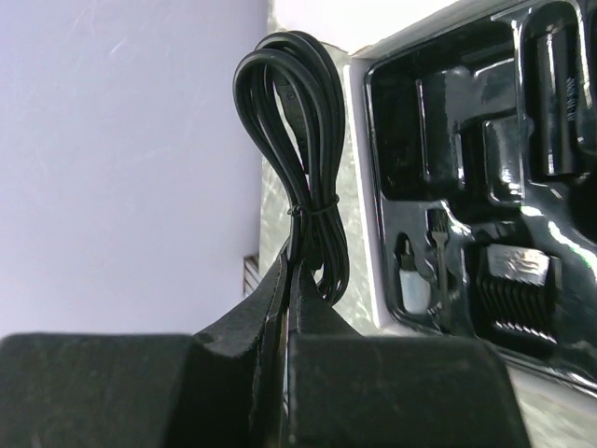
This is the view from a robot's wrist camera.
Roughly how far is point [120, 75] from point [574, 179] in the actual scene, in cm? Approximately 46.0 centimetres.
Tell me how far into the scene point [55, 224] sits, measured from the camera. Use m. Approximately 0.469 metres.
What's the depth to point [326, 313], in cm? Approximately 8.9 centimetres.
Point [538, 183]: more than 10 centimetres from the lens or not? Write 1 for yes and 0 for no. 1
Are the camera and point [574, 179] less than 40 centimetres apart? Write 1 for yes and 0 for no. 1
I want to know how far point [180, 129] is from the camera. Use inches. Approximately 19.6 inches.
